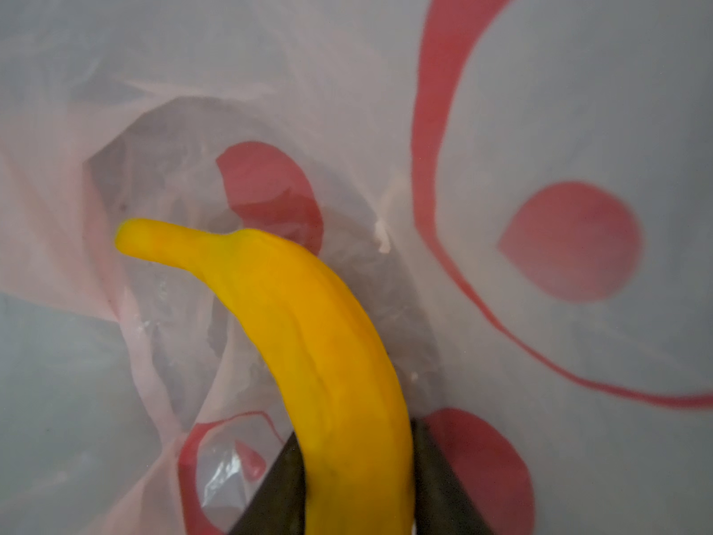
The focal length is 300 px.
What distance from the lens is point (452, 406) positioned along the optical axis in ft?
0.302

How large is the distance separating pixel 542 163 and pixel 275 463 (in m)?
0.103

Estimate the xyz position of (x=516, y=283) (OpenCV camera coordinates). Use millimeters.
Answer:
(46, 4, 86)

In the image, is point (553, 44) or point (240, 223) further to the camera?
point (240, 223)

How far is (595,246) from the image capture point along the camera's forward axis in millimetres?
80

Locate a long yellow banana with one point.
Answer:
[305, 324]

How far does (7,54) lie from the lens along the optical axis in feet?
0.415

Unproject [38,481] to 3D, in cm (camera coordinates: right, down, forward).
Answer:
(-14.6, 9.3, 14.1)

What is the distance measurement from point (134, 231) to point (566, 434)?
5.94 inches

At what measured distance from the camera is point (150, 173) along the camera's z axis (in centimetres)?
11.2

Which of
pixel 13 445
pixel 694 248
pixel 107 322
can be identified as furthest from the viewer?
pixel 13 445

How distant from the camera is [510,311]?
87mm

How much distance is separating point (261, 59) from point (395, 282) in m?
0.081

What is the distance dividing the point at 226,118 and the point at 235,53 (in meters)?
0.020

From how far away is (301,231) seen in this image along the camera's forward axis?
10.0 cm

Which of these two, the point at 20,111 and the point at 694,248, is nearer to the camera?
the point at 694,248

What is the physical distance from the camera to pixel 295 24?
96mm

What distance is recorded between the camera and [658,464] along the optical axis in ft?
0.257
